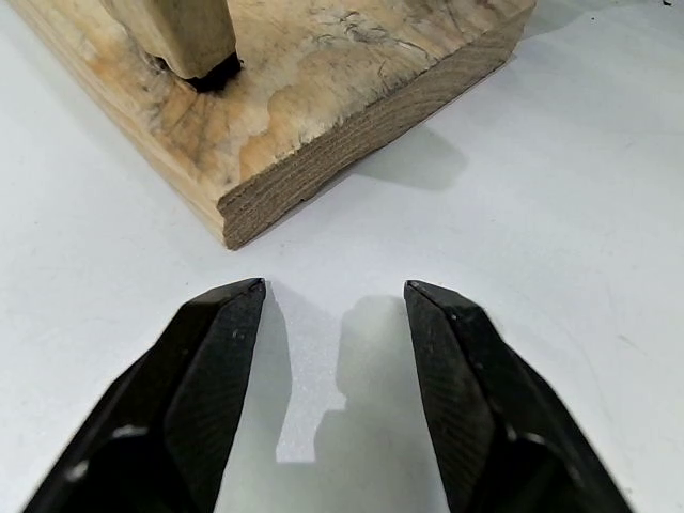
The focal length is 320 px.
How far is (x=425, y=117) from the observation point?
0.14 metres

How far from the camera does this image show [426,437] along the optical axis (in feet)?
0.30

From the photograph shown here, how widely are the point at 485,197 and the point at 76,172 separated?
15.2 centimetres

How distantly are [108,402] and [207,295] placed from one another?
0.03m

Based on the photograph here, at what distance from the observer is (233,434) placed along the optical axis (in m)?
0.08

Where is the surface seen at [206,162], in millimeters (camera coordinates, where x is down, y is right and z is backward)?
(-30, -37, -87)

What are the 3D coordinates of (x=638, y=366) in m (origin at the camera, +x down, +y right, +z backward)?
(0.030, 0.096, -0.105)

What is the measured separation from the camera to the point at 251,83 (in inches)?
3.90

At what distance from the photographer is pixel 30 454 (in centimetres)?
8.3

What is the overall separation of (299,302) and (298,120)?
56mm

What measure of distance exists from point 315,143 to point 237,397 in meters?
0.07

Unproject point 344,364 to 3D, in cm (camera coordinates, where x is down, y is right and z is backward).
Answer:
(2.8, 0.0, -9.8)

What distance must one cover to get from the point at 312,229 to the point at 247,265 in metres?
0.03

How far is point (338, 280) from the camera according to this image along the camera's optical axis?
109 mm

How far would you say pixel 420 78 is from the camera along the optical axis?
112 millimetres

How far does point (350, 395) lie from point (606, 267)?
105 millimetres

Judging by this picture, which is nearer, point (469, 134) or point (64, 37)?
point (64, 37)

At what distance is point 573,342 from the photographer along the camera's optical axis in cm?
10.6

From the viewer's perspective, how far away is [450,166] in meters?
0.13

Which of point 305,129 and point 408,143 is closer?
point 305,129
